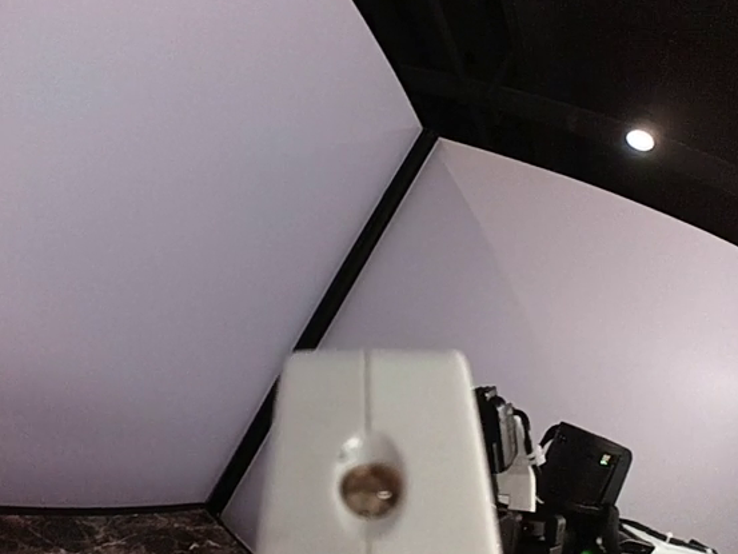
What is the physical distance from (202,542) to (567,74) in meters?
2.876

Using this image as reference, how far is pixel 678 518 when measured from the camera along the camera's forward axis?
54.9cm

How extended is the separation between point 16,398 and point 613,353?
2.955 feet

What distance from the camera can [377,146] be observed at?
0.876 meters

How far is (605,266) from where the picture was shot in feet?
2.422

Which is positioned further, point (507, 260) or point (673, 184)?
point (673, 184)

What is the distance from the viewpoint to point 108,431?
61.0cm

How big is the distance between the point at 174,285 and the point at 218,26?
0.366 meters

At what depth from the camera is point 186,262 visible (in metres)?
0.627

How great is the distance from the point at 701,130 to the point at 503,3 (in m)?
1.363

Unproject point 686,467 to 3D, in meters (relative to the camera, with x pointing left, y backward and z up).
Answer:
(-0.513, -0.572, -0.308)

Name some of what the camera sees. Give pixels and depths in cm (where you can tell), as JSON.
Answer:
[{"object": "remote control", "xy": [413, 421]}, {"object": "ceiling lamp", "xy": [641, 138], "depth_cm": 206.0}]

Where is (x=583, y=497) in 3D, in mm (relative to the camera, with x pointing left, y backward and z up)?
(-161, -291, -165)

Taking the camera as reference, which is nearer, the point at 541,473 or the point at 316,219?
the point at 541,473

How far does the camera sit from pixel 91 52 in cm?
39.7

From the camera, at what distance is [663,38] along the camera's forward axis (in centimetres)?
180.9

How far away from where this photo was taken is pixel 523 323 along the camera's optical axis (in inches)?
30.45

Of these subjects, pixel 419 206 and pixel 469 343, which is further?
pixel 419 206
